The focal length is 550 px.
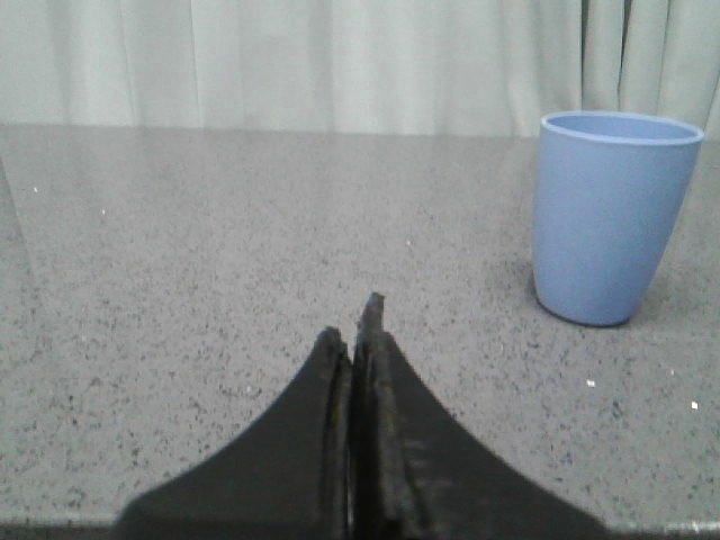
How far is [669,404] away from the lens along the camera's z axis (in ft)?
0.823

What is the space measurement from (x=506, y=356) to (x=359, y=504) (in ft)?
0.679

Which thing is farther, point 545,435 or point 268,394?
point 268,394

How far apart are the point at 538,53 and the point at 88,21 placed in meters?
0.590

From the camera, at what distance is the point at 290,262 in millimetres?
378

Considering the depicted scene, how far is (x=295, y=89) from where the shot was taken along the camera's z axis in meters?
0.748

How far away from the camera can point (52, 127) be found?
2.483ft

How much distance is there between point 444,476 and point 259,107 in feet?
2.424

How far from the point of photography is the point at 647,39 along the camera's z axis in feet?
2.384

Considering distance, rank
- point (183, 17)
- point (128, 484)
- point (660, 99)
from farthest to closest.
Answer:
point (660, 99), point (183, 17), point (128, 484)

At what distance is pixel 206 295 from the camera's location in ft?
1.089

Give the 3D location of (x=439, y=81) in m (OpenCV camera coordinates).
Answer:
(0.106, -0.221, 0.749)

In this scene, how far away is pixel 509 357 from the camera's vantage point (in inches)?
11.07

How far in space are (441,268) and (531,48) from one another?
1.596 ft

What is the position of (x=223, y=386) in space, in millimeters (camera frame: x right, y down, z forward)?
(-63, 65, 254)

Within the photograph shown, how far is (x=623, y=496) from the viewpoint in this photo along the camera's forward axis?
0.663 ft

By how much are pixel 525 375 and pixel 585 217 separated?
85mm

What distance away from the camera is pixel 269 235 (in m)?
0.422

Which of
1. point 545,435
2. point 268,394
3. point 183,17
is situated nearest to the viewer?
point 545,435

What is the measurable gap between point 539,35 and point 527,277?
48.6 centimetres

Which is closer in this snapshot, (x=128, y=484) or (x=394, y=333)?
(x=128, y=484)

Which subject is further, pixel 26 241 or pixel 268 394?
pixel 26 241

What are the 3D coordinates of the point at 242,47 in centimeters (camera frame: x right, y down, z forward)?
(-15.4, -25.7, 72.2)
